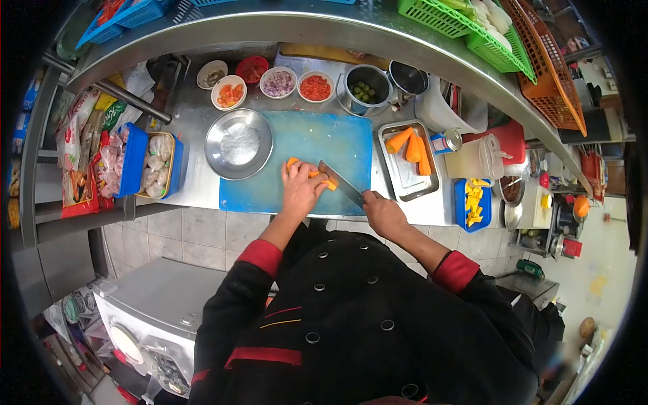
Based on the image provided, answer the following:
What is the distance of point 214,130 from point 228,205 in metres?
0.224

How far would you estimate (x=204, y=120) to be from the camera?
0.536 m

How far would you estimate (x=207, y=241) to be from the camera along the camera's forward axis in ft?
4.529

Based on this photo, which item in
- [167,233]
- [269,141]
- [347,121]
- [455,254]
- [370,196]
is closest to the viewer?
[455,254]

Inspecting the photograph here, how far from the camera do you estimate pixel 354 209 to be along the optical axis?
0.609m

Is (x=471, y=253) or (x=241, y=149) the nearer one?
(x=241, y=149)

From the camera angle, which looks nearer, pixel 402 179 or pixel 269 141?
pixel 269 141

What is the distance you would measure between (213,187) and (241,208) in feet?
0.395

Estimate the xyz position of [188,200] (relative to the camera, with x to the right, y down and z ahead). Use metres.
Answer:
(-0.429, -0.007, 0.545)

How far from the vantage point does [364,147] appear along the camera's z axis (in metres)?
0.602

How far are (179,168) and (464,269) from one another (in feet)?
2.638

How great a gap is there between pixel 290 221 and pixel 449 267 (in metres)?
0.370

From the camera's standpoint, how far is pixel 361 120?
0.596 meters

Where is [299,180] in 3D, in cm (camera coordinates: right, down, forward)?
(-6.7, -5.6, 50.6)

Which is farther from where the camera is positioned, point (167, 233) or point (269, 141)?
point (167, 233)

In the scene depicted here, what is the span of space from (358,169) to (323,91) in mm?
260

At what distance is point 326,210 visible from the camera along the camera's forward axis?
0.605m

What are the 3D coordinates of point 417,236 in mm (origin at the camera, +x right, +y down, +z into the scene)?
(194, 72, 413)

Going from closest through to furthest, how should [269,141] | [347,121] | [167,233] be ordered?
[269,141] → [347,121] → [167,233]

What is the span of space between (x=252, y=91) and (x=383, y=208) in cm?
51.8

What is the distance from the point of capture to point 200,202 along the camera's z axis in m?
0.562

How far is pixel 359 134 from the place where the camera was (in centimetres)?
59.5

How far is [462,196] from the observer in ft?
2.017
